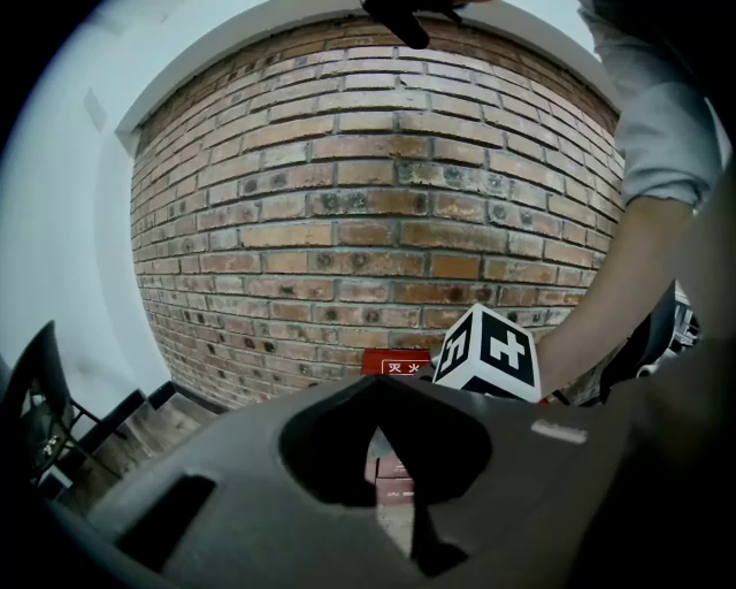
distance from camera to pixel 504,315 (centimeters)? Depth: 35.8 centimeters.
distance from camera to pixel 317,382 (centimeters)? Depth: 45.8 centimeters.
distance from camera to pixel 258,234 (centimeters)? Depth: 34.5 centimeters.
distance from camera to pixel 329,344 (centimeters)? Depth: 41.3 centimeters.
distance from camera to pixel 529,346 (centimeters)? Depth: 10.9 centimeters.
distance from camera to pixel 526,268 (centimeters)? Depth: 32.2 centimeters.
